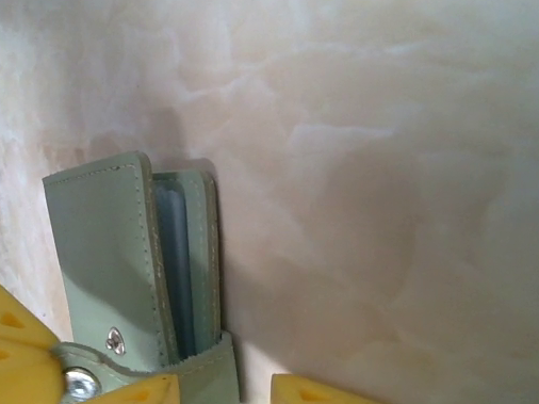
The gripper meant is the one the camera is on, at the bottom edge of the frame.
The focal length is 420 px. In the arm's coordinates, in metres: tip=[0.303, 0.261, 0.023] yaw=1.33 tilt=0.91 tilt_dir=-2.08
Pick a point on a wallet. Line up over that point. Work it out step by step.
Wallet: pixel (135, 228)
Where the gripper would land: (265, 374)
Offset right in the image ≈ -0.028 m
Offset up in the image ≈ 0.034 m
Image right, in the arm's axes = (cos(yaw), sin(yaw)) = (cos(1.33), sin(1.33)) = (0.238, 0.971)
Image up, in the arm's axes = (-sin(yaw), cos(yaw)) = (-0.971, 0.238)
Move = offset right × image right + offset up × image up = -0.028 × (0.238, 0.971) + 0.034 × (-0.971, 0.238) = (-0.040, -0.019) m
Target = tip + move = (0.303, 0.261) + (-0.040, -0.019) = (0.263, 0.242) m
Length of the move = √((-0.040)² + (-0.019)²) = 0.044 m
Lined up before moving (within 0.02 m)? 0.044 ≥ 0.02, so no
